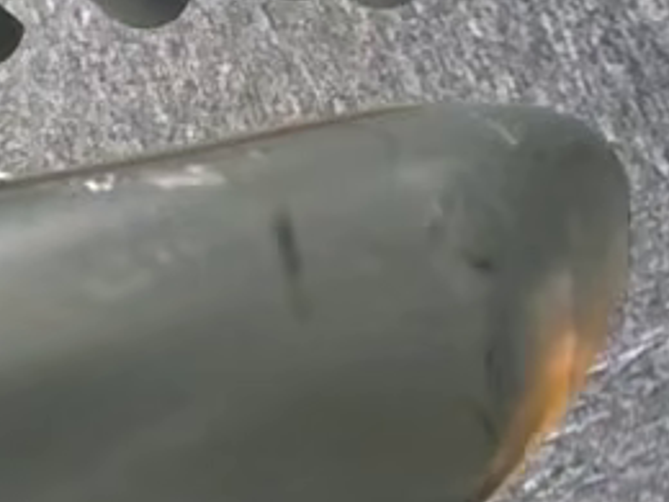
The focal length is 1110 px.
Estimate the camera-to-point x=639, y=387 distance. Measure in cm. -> 60.7 centimetres
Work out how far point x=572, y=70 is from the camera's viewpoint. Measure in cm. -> 66.4 centimetres
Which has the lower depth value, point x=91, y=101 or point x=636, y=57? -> point x=636, y=57
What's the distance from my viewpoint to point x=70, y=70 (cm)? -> 82.4 centimetres
